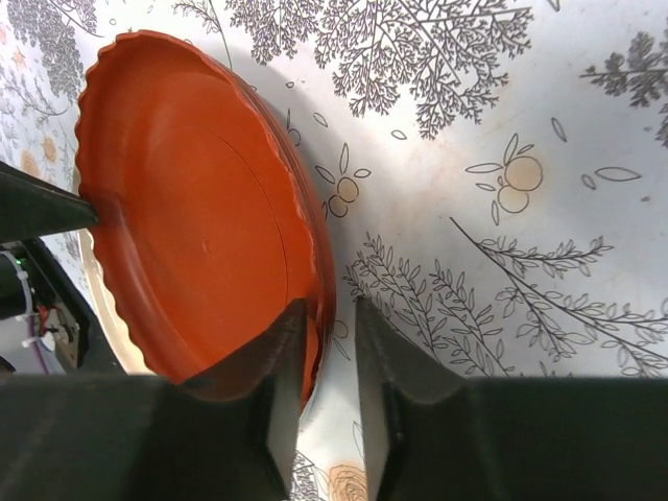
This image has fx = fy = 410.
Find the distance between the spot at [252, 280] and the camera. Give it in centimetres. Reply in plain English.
I'd estimate 17.9 centimetres.
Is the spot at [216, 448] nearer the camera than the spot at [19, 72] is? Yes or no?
yes
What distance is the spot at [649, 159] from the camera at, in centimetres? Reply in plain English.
Maybe 9.7 centimetres.
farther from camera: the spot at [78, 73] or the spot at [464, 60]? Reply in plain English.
It's the spot at [78, 73].
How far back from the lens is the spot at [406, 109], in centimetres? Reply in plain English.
It's roughly 13.0 centimetres from the lens.
